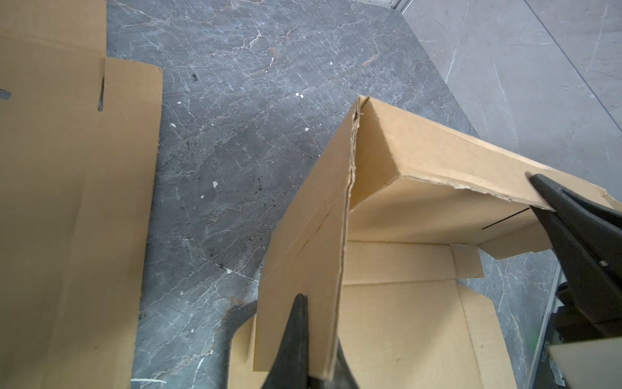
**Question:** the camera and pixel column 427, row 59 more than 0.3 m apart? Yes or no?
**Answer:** Yes.

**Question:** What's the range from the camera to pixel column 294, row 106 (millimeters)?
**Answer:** 299 mm.

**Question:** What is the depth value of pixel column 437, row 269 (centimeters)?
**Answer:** 27.7 cm.

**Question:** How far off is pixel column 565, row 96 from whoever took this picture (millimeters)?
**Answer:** 463 mm.

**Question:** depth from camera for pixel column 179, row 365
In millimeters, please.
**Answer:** 159 mm.

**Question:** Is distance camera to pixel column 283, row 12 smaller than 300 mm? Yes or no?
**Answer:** No.

